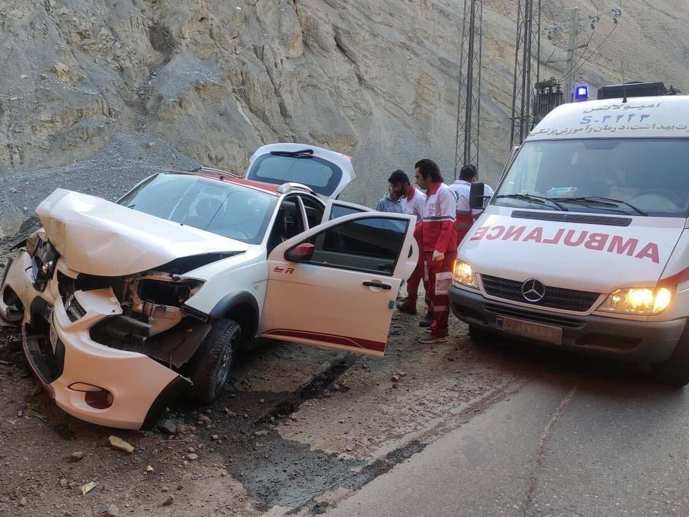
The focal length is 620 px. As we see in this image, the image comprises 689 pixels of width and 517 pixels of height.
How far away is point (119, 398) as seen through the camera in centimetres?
380

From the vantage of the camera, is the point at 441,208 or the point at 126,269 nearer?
the point at 126,269

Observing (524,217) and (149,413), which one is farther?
(524,217)

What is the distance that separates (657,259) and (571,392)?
4.18 feet

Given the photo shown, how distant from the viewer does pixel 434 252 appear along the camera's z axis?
6377mm

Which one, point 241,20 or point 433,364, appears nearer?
point 433,364

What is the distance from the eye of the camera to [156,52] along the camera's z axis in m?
25.4

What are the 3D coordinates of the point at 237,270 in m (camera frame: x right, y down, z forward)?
(-0.81, 0.09, 4.65)

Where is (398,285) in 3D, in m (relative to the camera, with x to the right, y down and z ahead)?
(0.44, 0.22, 5.06)

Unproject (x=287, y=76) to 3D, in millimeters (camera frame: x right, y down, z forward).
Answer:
(-2592, -8256, 27920)

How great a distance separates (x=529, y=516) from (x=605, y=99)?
5691mm

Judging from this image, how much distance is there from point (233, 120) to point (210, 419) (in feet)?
70.3

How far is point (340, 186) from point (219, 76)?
759 inches

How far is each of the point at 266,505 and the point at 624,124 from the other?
4.92 metres

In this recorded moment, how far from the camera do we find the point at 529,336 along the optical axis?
16.9ft

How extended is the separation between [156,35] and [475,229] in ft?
76.9

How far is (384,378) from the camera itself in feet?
18.1

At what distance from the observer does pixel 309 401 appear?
4958mm

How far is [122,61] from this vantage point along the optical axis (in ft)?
79.3

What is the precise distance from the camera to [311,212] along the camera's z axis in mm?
6649

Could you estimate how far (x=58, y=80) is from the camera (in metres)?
21.7

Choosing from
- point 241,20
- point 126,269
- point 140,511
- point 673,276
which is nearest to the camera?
point 140,511

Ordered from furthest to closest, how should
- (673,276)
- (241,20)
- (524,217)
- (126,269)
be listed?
(241,20), (524,217), (673,276), (126,269)
